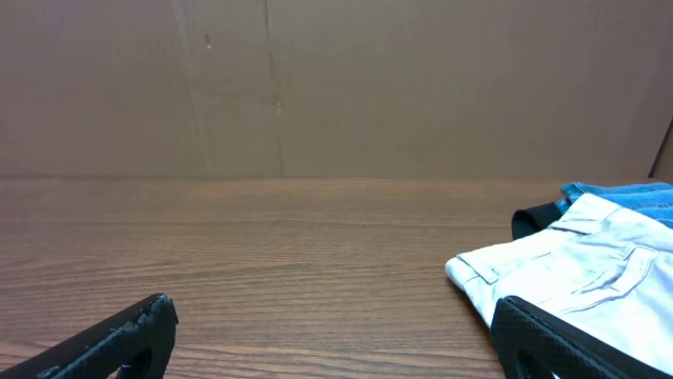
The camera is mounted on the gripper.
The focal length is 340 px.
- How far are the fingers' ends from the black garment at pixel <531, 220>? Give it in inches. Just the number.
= 17.7
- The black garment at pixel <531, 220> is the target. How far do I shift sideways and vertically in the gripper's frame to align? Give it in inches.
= 10.4 to the right, 6.2 down
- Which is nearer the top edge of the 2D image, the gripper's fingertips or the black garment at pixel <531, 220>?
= the black garment at pixel <531, 220>
